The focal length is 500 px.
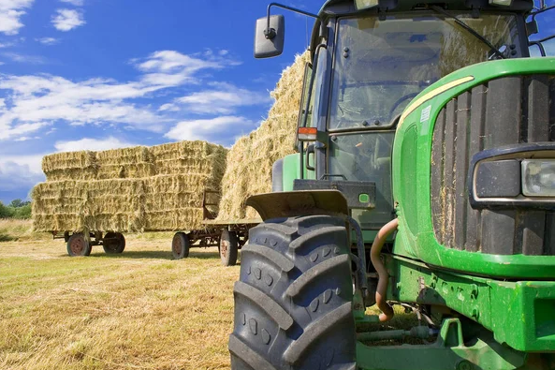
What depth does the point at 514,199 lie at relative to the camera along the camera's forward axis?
1656mm

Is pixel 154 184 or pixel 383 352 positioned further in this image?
pixel 154 184

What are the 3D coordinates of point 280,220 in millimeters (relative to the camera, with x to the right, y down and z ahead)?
(14, 172, 2406)

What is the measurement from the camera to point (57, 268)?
1074 centimetres

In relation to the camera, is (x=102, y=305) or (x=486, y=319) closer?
(x=486, y=319)

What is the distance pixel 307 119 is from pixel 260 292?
1.96m

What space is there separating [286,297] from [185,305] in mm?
3925

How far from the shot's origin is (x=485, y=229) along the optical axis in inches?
69.1

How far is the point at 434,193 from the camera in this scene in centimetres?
206

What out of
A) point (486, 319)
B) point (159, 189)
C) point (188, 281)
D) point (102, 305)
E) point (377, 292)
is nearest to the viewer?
point (486, 319)

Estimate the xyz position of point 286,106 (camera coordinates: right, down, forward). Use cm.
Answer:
(25, -209, 1320)

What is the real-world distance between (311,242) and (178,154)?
13563 mm

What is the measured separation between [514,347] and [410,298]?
0.98 metres

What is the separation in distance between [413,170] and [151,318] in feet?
11.7

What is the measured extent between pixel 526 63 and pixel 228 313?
4.21m

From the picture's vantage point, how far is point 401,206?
2.56 m

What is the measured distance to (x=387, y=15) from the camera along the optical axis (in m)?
3.25

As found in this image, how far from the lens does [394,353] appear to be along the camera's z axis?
209cm

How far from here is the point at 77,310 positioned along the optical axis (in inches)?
215

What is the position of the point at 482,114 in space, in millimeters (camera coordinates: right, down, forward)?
(746, -256, 1810)

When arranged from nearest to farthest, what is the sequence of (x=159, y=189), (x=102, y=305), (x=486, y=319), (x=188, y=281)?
(x=486, y=319) → (x=102, y=305) → (x=188, y=281) → (x=159, y=189)

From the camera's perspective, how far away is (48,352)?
379 centimetres
